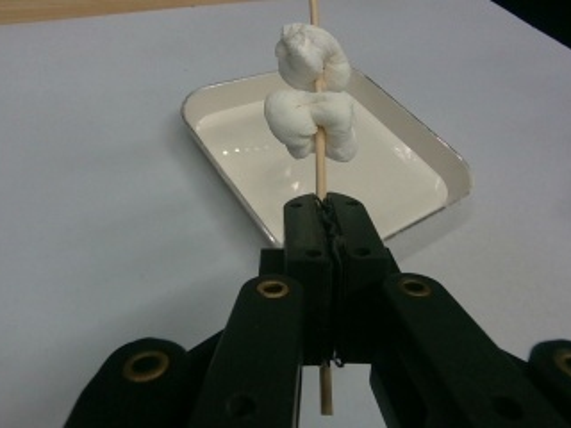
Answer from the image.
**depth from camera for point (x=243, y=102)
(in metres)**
The depth is 0.274 m.

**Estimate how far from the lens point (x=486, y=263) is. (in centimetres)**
Estimated at 22.8 cm.

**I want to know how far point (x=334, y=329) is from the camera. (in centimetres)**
It's about 8.2 cm away.

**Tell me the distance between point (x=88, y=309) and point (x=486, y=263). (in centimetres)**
That's roughly 21.4 cm.

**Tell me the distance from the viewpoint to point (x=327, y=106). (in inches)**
It's roughly 3.6 in from the lens.

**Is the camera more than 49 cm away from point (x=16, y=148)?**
no

